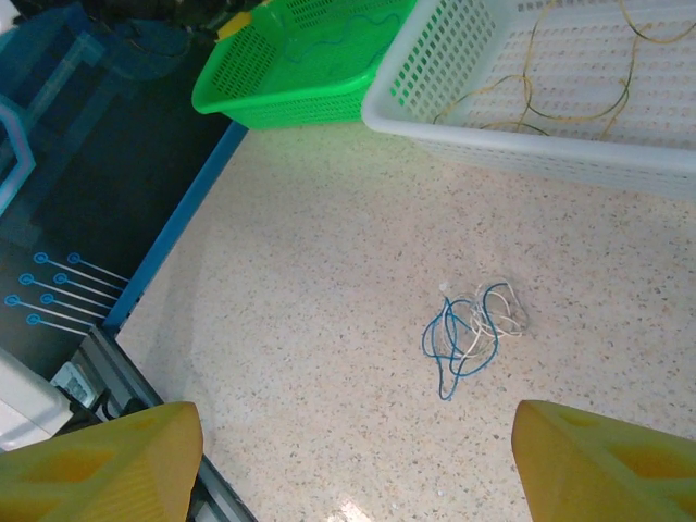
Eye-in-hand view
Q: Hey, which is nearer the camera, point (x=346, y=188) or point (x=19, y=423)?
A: Point (x=19, y=423).
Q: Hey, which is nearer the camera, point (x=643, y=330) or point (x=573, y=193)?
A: Point (x=643, y=330).
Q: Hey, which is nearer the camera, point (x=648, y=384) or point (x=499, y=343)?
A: Point (x=648, y=384).
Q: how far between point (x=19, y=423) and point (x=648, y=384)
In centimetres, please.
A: 51.2 cm.
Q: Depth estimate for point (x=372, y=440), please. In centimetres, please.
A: 37.6 cm.
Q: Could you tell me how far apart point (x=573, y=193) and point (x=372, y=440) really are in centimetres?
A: 28.2 cm.
